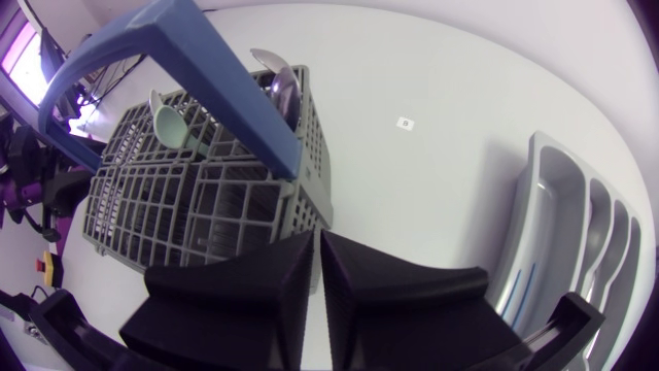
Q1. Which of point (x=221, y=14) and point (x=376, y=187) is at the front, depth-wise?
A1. point (x=376, y=187)

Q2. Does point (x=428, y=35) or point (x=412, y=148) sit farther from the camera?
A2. point (x=428, y=35)

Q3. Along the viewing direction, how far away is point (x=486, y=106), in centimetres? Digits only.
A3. 23.4

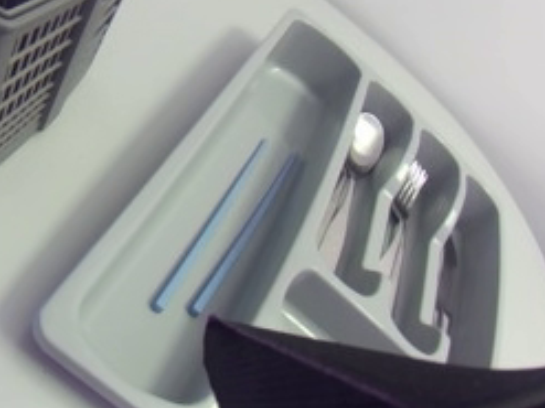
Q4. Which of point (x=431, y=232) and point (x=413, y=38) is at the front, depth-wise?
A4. point (x=431, y=232)

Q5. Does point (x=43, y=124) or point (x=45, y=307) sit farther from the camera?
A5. point (x=43, y=124)

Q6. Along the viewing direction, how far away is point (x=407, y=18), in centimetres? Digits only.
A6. 65.6

